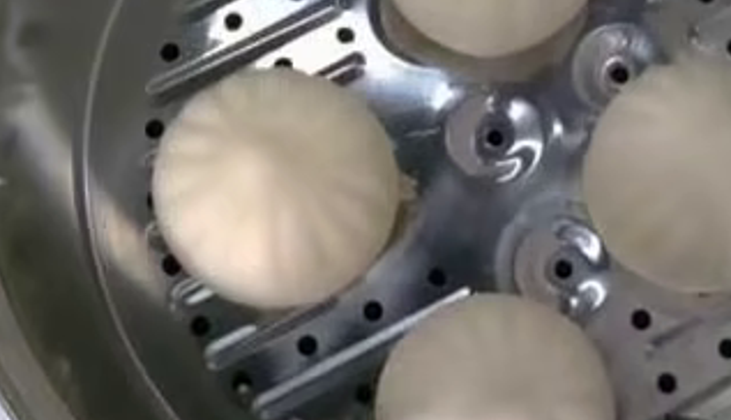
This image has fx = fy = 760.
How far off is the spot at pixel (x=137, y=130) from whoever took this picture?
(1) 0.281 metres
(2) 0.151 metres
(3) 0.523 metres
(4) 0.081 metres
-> 1
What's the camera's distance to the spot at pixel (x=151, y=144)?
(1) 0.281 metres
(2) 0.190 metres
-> 1
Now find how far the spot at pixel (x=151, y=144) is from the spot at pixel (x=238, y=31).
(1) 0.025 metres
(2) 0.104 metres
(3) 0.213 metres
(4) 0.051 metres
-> 4
